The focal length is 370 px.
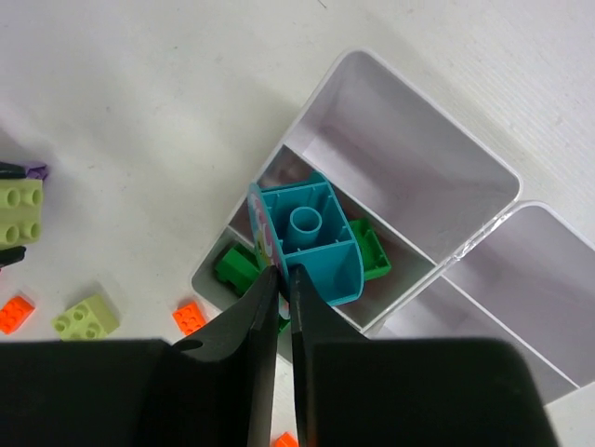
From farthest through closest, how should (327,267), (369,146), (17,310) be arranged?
(17,310) → (369,146) → (327,267)

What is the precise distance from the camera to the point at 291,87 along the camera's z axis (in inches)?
10.91

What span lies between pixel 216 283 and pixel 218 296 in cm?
1.5

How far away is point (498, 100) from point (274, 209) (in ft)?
0.74

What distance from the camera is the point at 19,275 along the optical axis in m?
0.28

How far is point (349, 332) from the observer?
0.08 metres

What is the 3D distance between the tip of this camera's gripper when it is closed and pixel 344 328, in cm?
6.7

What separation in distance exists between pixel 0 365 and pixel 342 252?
0.12 meters

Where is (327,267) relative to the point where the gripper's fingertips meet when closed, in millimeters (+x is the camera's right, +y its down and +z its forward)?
(17, -2, -1)

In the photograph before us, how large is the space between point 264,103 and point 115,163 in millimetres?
122

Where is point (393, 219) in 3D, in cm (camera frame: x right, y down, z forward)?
(7.1, -0.5, 27.7)

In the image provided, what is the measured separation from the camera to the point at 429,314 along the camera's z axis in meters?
0.29

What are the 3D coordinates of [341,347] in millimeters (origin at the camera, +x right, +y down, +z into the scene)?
(4, 11, 34)

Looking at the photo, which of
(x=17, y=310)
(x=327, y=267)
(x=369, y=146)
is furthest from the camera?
(x=17, y=310)

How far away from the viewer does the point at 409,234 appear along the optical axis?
8.99 inches

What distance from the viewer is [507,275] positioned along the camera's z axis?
27.6 centimetres

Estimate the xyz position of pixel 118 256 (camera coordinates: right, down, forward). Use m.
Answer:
(-0.140, 0.024, 0.284)

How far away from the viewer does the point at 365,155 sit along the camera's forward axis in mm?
276

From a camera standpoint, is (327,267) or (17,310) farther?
(17,310)

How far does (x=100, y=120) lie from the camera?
0.28 m

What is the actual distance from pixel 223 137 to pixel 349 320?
166 millimetres

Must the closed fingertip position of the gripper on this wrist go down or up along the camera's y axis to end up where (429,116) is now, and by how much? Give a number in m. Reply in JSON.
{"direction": "up", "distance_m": 0.066}

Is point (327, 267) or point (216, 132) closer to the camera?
point (327, 267)

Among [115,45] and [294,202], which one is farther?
[115,45]

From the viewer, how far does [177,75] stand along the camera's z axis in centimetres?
27.4

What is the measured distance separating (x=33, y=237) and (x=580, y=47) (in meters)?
0.39

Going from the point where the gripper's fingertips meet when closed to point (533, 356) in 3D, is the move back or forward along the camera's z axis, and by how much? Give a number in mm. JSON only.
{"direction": "forward", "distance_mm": 41}
